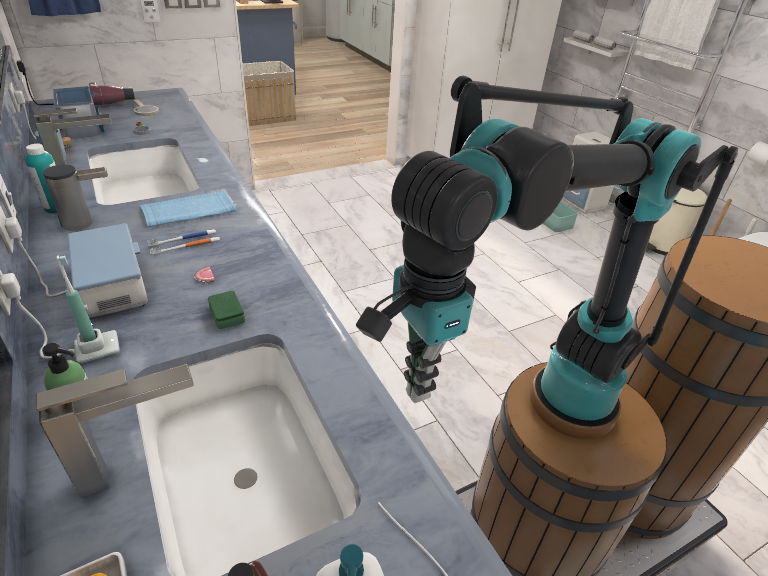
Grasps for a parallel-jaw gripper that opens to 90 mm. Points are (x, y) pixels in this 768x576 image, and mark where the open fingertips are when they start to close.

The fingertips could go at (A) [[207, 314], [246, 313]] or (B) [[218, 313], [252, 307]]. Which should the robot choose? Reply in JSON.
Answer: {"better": "A", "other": "finger_hits_object"}

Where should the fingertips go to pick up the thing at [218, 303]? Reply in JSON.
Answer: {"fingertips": [[208, 318], [245, 308]]}

